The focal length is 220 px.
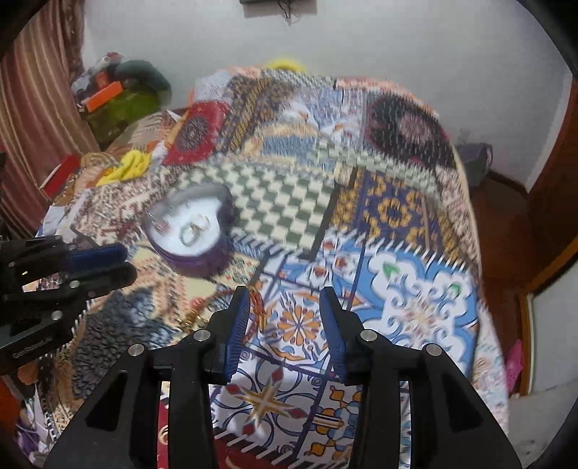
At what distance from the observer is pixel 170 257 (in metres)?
0.179

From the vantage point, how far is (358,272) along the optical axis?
0.623ft

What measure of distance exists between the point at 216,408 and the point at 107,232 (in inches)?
10.79

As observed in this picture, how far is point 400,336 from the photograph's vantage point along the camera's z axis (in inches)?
5.91

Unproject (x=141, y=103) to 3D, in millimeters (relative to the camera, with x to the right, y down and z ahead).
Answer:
(-1028, -991, 1165)

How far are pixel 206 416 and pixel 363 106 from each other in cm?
67.1

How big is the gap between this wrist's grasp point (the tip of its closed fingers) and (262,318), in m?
0.051

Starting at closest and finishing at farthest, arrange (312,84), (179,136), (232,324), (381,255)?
(232,324)
(381,255)
(179,136)
(312,84)

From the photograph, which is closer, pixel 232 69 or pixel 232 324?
pixel 232 324

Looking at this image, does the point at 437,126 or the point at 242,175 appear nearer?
the point at 242,175

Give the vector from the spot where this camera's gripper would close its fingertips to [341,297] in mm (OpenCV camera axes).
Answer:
(49, 13, 47)

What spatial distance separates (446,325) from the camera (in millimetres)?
147

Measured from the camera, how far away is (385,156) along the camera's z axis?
0.430 m

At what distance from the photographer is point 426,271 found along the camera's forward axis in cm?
18.0

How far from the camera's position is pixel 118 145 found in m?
0.848

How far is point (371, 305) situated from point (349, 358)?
0.115 metres

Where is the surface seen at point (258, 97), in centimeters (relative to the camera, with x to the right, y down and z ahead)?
(-6.4, -37.4, 50.6)

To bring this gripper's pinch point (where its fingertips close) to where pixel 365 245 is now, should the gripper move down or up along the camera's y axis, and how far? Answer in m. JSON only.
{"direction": "up", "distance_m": 0.029}

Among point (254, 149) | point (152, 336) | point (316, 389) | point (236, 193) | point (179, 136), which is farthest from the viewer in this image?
point (179, 136)

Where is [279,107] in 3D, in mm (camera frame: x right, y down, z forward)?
(-5, -321, 478)

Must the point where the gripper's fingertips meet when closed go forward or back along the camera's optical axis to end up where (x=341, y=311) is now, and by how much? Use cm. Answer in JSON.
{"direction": "back", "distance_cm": 3.4}

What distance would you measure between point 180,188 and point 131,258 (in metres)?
0.111

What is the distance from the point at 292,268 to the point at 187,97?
1.736 metres

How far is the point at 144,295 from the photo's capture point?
0.179 meters

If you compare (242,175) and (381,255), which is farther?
(242,175)

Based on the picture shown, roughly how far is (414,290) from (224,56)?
157.1 cm

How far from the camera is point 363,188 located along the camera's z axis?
0.252m
